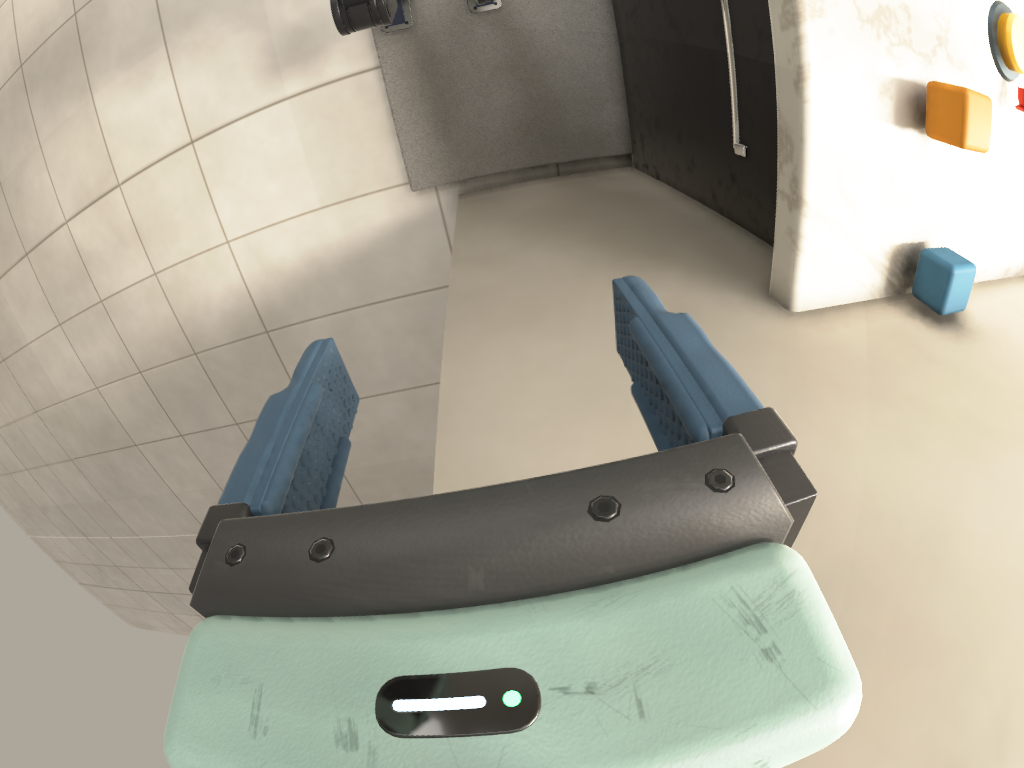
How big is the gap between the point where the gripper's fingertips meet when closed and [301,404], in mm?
62

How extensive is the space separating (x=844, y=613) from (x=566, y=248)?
54.7 cm

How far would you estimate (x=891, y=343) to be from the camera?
1.064 feet

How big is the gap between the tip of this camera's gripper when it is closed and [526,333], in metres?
0.292

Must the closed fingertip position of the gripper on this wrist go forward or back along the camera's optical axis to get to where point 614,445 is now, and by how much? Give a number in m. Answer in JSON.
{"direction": "forward", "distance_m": 0.150}

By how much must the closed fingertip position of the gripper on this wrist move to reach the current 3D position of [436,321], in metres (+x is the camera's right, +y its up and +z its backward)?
(-0.199, 0.160, -1.092)

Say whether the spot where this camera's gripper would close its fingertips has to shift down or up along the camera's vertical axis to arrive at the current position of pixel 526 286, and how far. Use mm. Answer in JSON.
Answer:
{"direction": "up", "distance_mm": 101}

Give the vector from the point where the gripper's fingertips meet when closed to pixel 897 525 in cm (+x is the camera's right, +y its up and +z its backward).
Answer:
(24.6, -10.0, -4.3)

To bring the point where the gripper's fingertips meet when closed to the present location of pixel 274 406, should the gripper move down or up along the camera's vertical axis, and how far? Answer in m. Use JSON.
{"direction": "down", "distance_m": 0.021}

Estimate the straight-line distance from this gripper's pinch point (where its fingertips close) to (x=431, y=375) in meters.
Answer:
1.218

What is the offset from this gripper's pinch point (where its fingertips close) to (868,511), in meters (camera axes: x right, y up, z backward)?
(0.231, -0.093, -0.057)

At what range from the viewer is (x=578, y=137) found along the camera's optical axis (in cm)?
96.0

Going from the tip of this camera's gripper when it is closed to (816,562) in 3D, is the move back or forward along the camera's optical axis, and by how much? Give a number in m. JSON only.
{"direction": "forward", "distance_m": 0.045}

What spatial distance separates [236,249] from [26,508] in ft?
9.126

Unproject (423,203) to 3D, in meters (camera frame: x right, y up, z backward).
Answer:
(-0.219, 0.447, -1.046)

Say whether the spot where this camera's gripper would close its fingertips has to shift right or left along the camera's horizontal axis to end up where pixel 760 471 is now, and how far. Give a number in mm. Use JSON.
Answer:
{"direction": "right", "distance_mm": 49}

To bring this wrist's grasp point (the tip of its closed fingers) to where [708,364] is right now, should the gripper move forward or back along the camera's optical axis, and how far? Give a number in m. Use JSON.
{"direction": "back", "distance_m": 0.055}

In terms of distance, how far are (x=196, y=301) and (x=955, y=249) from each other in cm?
168.3

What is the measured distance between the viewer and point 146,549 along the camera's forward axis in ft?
6.079

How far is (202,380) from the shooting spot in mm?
1275
